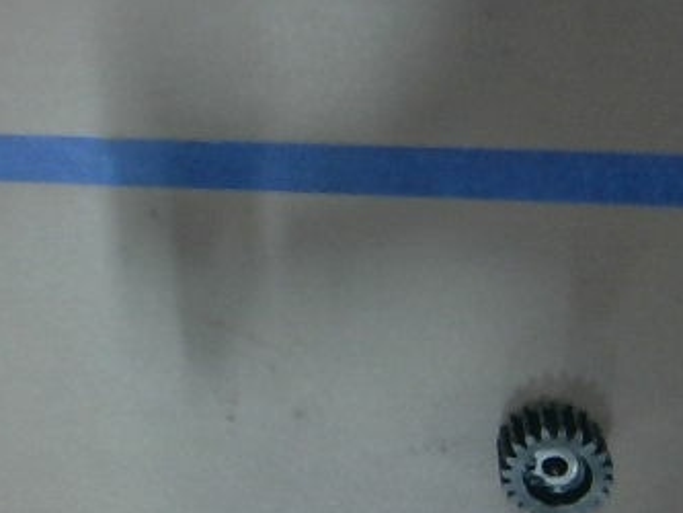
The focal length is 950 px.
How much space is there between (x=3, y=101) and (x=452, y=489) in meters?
0.123

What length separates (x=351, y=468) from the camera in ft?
0.676

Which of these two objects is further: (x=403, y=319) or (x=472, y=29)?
(x=403, y=319)

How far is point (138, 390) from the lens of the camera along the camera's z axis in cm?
20.3

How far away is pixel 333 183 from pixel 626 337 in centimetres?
6.4

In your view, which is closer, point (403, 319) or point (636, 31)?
point (636, 31)

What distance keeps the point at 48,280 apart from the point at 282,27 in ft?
0.238

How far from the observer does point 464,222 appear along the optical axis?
0.606ft

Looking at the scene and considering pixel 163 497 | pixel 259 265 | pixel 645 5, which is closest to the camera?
pixel 645 5

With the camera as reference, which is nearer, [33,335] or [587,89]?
[587,89]

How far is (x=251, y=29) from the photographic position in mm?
174

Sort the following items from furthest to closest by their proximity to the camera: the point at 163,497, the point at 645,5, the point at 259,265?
the point at 163,497
the point at 259,265
the point at 645,5

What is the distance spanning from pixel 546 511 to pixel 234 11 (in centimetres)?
11.7

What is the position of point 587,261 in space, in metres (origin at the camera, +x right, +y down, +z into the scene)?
(0.046, 0.001, 0.186)

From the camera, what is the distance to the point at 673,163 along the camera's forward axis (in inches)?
6.99

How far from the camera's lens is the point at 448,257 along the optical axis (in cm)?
18.7

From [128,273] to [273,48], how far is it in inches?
2.20

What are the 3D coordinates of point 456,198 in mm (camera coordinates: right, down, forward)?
(22, -11, 183)

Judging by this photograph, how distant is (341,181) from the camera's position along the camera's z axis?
0.183 metres

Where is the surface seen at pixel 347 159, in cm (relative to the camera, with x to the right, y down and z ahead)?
(0.1, -1.9, 18.2)

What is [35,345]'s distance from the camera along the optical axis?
202 millimetres

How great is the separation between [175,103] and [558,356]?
9.0 centimetres

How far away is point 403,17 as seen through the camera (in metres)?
0.172
